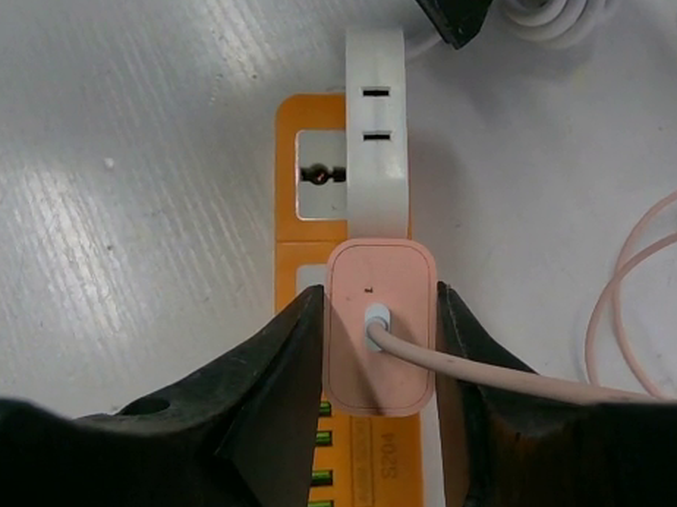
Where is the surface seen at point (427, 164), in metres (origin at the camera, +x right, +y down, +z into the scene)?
(0.038, -0.038, 0.241)

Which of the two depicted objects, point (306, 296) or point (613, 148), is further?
point (613, 148)

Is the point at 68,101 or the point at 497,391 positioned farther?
the point at 68,101

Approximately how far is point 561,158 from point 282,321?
0.566 feet

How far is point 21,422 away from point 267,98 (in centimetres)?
21.9

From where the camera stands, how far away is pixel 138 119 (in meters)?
0.239

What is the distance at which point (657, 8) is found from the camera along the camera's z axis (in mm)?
258

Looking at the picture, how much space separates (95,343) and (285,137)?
105mm

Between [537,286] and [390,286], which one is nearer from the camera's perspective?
[390,286]

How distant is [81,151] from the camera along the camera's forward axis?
0.236 meters

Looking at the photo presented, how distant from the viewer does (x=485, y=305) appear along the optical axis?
0.765 feet

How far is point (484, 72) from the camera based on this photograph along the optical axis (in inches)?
9.81

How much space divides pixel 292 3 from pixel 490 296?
152mm

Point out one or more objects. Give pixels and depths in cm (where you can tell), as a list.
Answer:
- orange power strip [377, 475]
- glossy white adapter [375, 131]: 16.5 cm
- thin pink cable [535, 384]

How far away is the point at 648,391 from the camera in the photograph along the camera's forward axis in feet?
0.756

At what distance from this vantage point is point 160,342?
0.741 feet

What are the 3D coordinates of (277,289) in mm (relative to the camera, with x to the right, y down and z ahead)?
(-20, 12, 199)

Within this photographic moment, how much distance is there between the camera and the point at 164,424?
35 millimetres
